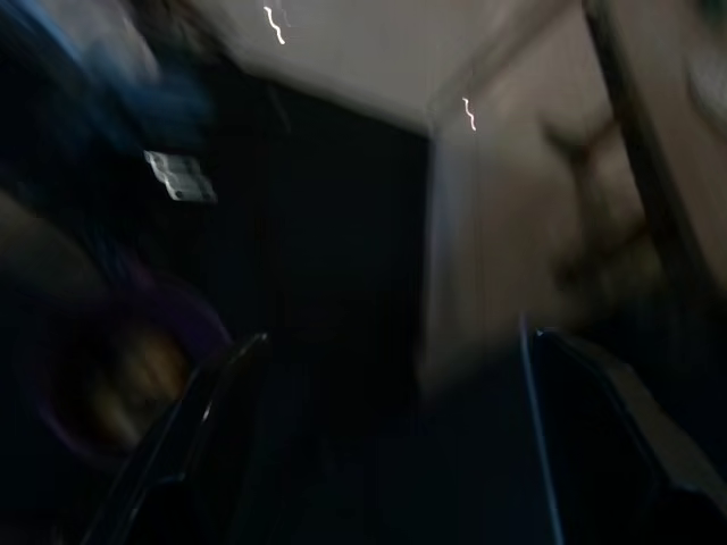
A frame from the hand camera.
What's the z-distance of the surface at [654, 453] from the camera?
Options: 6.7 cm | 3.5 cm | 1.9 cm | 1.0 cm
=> 6.7 cm
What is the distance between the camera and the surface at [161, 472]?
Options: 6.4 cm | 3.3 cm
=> 6.4 cm
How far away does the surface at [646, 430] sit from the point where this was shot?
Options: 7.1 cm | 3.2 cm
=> 7.1 cm
